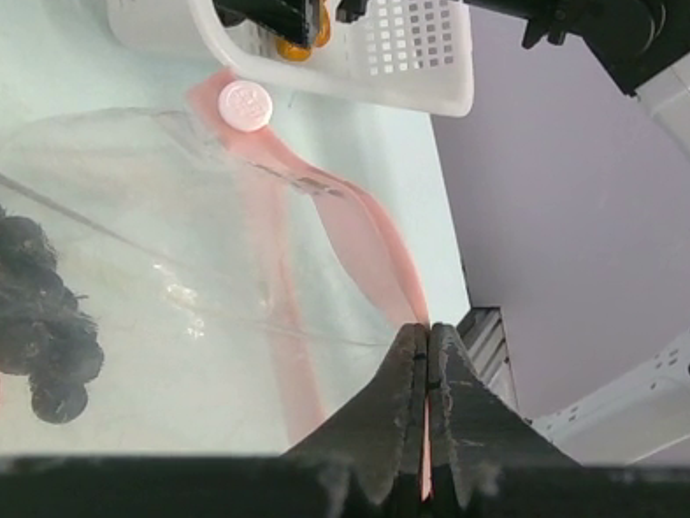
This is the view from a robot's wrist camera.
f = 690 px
**Question:** Compared to pixel (x=79, y=23), how much farther from the lens is pixel (x=278, y=362), in millimetres? Just the number.
**Answer:** 114

**Question:** Let me know the depth of pixel (x=571, y=179). Measure in millimetres. Just the number.
**Answer:** 805

**Question:** At what distance from the camera does pixel (x=485, y=425) appear, in millimetres? Just the number.
**Answer:** 89

**Question:** Range to pixel (x=16, y=48), in millimetres? Just the number.
**Answer:** 367

**Question:** Depth to pixel (x=427, y=109), please. Measure in millimetres. Just the number.
**Answer:** 539

